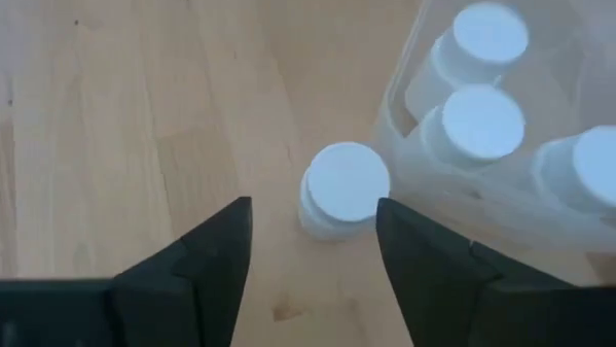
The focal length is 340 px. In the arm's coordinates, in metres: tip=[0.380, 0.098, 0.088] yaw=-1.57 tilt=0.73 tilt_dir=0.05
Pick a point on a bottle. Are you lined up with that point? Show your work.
Bottle: pixel (479, 46)
Going straight down, the gripper lands at: (312, 251)
Gap right in the picture ~ 0.082 m
Gap up in the picture ~ 0.087 m
Picture right, in the arm's axes = (cos(yaw), sin(yaw)) = (cos(-1.57), sin(-1.57)) = (0.001, -1.000)
Picture up, in the arm's axes = (-sin(yaw), cos(yaw)) = (1.000, 0.001)
Move = gap right * picture right + gap up * picture up = 0.082 * (0.001, -1.000) + 0.087 * (1.000, 0.001) = (0.087, -0.082) m
New position = tip + move = (0.380, 0.098) + (0.087, -0.082) = (0.467, 0.016) m
Length of the move = sqrt(0.087**2 + (-0.082)**2) = 0.120 m
Lined up (within 0.02 m)? 0.120 >= 0.02, so no
